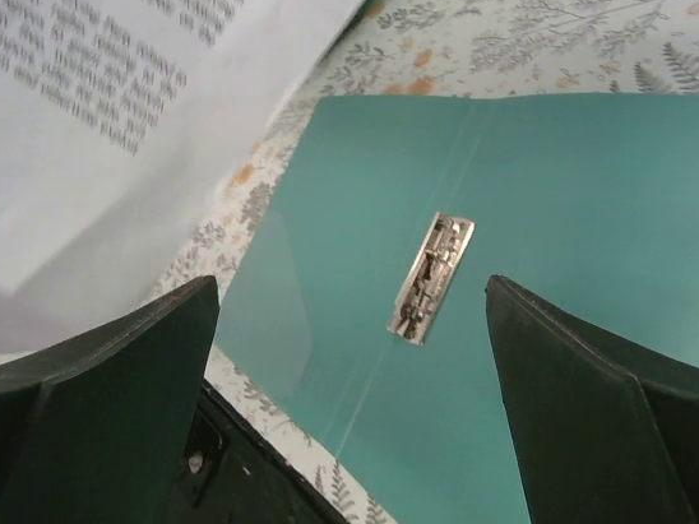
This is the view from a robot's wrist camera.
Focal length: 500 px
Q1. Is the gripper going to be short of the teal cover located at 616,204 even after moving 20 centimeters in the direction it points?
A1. nope

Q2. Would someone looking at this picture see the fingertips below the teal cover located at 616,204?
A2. Yep.

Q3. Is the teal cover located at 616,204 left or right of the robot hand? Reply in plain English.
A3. To line up with the teal cover located at 616,204, the gripper must shift right.

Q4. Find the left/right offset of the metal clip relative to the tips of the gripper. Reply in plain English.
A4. The off-center distance of the metal clip from the gripper centerline is 5.4 centimeters right.

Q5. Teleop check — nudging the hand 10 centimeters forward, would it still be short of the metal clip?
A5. yep

